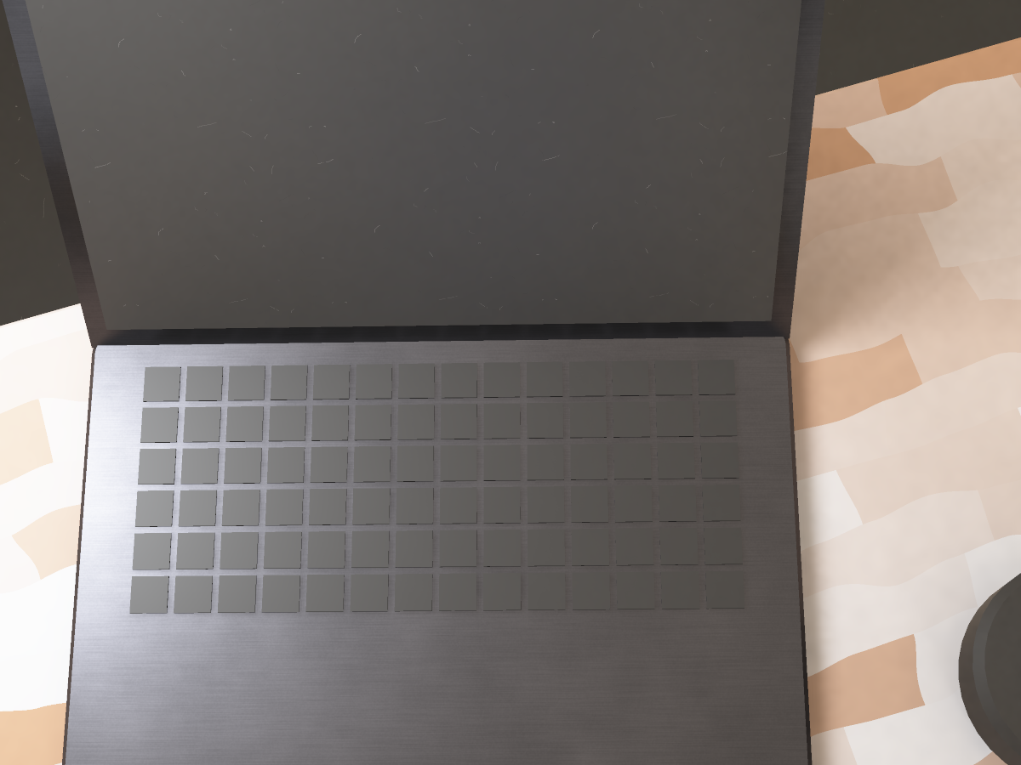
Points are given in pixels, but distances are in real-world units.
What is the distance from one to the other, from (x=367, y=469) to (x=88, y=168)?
0.572ft

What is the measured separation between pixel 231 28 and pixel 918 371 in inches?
13.28

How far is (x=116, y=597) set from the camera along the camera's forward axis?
0.742 m

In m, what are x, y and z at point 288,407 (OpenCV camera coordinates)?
(-0.099, 0.011, 0.764)

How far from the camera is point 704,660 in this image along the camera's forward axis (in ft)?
2.380

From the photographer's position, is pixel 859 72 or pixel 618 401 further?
pixel 859 72

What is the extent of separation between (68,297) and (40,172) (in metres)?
0.140

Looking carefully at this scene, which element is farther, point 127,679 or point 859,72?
point 859,72

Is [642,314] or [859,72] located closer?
[642,314]

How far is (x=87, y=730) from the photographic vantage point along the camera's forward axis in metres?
0.725

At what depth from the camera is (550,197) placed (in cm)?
71.6

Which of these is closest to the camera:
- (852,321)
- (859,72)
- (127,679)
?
(127,679)

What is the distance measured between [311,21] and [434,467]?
0.204 metres

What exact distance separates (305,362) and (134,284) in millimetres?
82

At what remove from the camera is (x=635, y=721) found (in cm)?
71.9

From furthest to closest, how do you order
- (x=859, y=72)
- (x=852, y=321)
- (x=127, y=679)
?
(x=859, y=72) > (x=852, y=321) > (x=127, y=679)

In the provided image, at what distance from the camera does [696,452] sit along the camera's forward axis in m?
0.752

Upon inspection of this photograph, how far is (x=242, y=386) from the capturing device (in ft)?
2.517

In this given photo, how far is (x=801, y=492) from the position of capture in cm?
75.8

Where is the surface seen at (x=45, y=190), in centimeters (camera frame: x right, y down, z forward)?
(-46.7, -19.3, 173.0)

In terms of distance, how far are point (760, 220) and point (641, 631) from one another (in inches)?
7.11

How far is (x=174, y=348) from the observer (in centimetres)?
77.5

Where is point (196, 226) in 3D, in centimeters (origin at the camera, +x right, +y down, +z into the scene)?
(-13.3, -6.6, 72.9)
